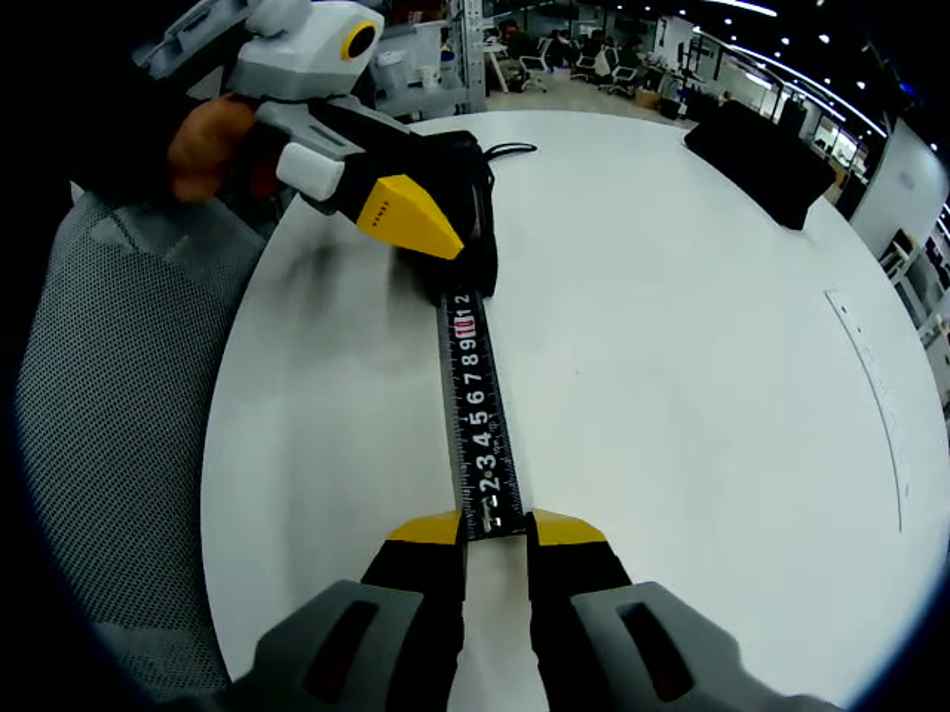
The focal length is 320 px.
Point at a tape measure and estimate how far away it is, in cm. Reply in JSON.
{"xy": [480, 444], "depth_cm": 12.6}
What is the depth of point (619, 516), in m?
0.121
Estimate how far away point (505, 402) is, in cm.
15.1
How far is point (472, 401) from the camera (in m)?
0.136
